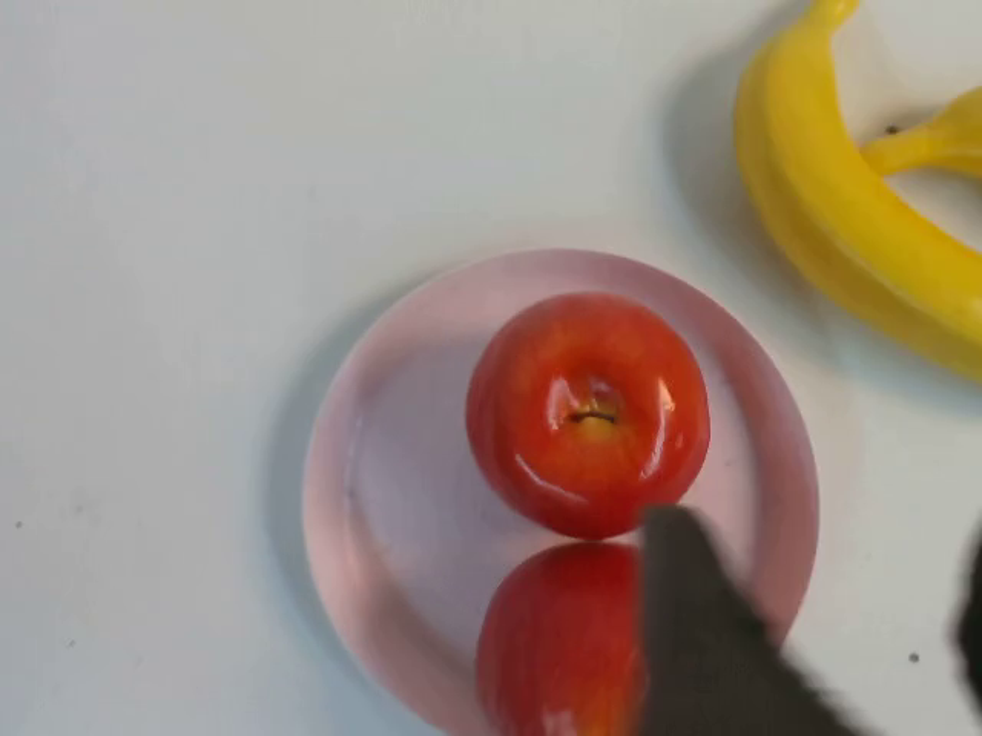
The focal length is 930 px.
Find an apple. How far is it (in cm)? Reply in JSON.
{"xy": [588, 410], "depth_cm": 27.9}
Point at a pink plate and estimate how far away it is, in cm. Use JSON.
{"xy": [415, 543], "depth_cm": 35.5}
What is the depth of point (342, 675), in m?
0.357
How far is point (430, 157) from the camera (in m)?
0.367
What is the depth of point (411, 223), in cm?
36.7
